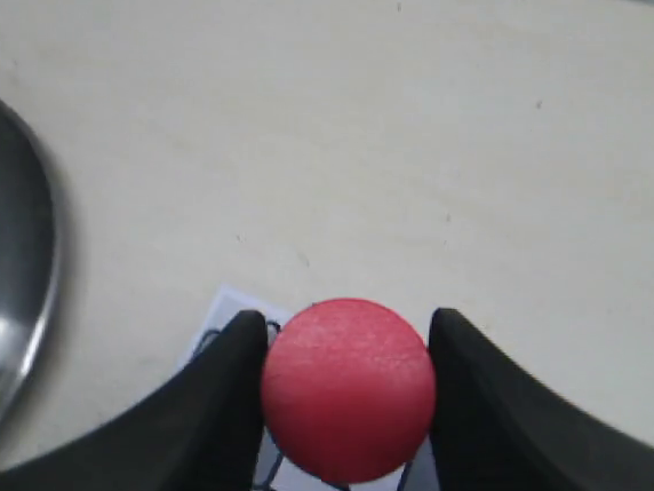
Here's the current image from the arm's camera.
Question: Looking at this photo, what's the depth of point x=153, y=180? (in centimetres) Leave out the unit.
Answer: 28.1

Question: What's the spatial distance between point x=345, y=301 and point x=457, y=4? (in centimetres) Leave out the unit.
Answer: 26.6

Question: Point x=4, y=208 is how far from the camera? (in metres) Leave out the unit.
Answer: 0.270

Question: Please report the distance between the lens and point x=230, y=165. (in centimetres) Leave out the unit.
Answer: 28.3

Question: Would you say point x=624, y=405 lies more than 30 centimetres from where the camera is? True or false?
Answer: False.

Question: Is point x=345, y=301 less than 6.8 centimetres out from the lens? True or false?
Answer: False.

